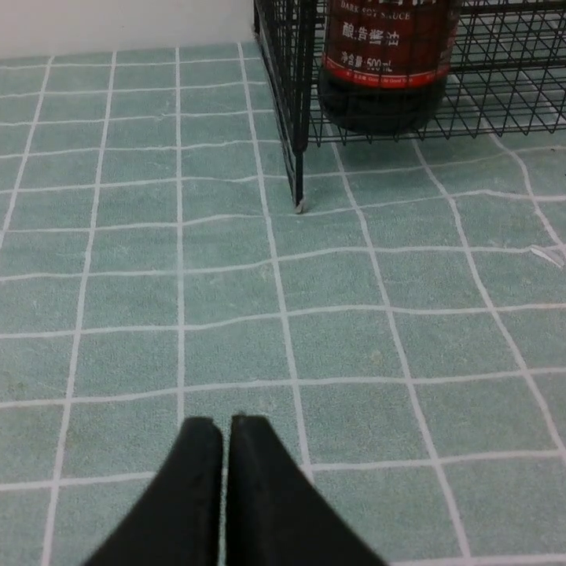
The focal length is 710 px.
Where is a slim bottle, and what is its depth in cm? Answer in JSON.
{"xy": [389, 36], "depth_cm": 32.3}
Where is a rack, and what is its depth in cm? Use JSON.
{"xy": [564, 64], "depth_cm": 48.0}
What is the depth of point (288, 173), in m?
0.39
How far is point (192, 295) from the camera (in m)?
0.33
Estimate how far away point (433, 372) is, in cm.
28.9
